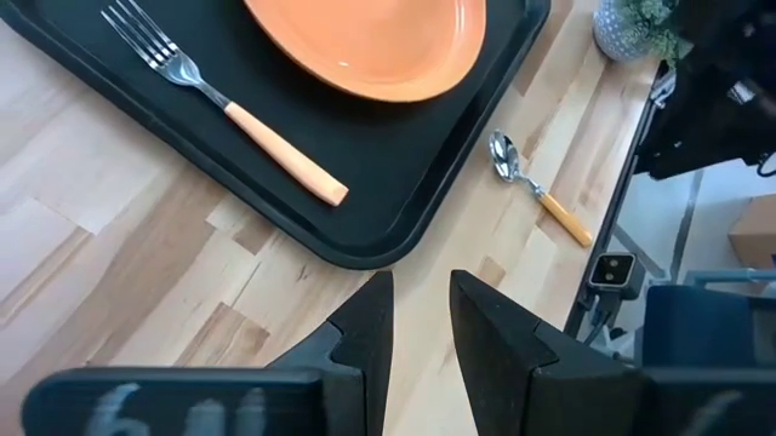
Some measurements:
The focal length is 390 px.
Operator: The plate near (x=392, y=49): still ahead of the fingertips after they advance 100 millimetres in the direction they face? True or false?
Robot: true
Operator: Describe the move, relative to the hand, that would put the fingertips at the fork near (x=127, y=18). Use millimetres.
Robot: left: 198 millimetres, up: 97 millimetres and forward: 211 millimetres
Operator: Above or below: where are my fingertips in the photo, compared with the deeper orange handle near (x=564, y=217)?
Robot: below
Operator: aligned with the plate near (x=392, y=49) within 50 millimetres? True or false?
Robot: false
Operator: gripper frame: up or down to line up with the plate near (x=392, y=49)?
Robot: up
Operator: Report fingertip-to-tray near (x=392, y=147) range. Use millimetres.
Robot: 268 millimetres
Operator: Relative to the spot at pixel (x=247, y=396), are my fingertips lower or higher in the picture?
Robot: higher
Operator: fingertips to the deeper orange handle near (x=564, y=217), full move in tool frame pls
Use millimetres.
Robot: right: 189 millimetres, down: 94 millimetres and forward: 330 millimetres
